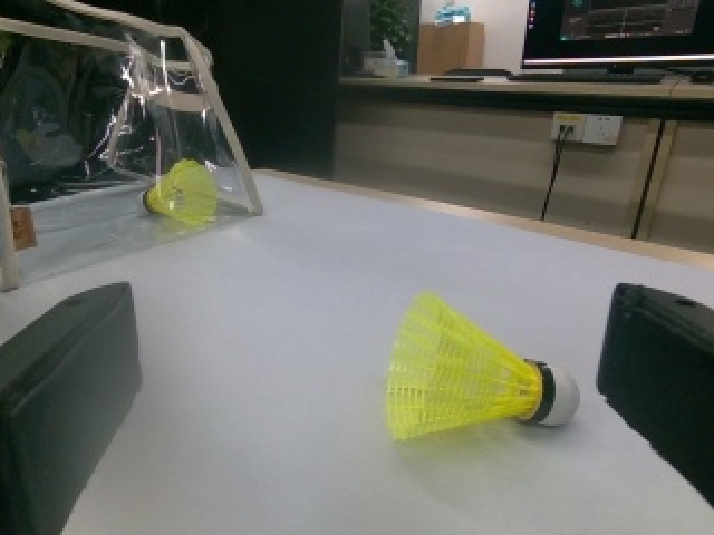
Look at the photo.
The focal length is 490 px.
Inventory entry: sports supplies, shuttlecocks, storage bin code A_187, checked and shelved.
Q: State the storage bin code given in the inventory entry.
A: A_187
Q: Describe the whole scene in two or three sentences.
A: Two yellow shuttlecocks with pale, dark-banded bases are on a white tabletop, one lying in the open between dark gripper fingers and the other at a clear plastic container with pale edging. Behind the table is a desk with a monitor on it, and a wall outlet with a black cord plugged in sits below the desktop.
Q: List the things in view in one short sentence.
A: There are two shuttlecocks, a clear plastic bag-like container, a white table, gripper fingers, a desk, a monitor, a wall outlet and a cord.
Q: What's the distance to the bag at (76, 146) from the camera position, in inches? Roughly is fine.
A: 15 in
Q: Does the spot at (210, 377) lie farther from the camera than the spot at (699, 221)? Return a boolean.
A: false
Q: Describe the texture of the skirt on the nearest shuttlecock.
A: An open mesh grid with ribs
